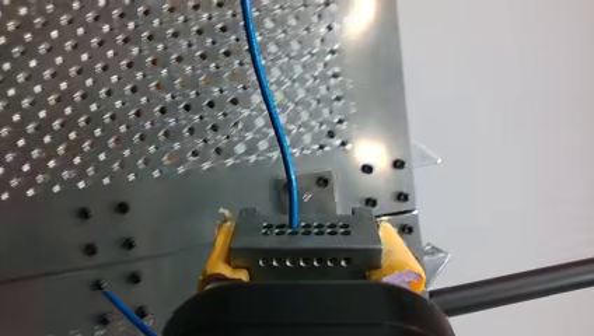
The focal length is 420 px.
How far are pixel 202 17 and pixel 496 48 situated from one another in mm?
278

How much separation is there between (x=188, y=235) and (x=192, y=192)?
38 millimetres

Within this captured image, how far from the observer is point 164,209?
1.175 feet

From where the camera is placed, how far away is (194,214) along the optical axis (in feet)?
1.19

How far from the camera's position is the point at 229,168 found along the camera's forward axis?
0.36 m

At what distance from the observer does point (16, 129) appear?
13.33 inches

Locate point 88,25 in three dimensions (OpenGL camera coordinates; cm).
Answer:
(-16.9, 12.4, -34.0)

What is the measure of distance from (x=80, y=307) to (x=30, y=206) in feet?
0.30

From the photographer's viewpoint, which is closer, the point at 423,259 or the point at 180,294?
the point at 180,294

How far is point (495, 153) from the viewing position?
0.42 m

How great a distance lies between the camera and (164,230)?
359 millimetres

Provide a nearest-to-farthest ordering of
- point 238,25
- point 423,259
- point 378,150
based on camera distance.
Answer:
point 238,25
point 378,150
point 423,259

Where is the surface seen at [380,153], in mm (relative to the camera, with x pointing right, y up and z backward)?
(73, 24, -379)

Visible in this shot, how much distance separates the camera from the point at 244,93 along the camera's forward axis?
1.180 ft

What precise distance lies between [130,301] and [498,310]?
35.7 centimetres

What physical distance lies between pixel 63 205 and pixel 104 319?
10.2 cm

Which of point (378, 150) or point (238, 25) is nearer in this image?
point (238, 25)

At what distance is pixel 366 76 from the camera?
0.37m

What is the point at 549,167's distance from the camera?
43.2 centimetres

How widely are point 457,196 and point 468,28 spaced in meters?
0.16

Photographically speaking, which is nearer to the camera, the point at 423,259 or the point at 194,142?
the point at 194,142

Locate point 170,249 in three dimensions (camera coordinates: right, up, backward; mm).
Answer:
(-110, -60, -361)

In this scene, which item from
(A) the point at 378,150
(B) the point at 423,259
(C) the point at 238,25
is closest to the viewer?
(C) the point at 238,25
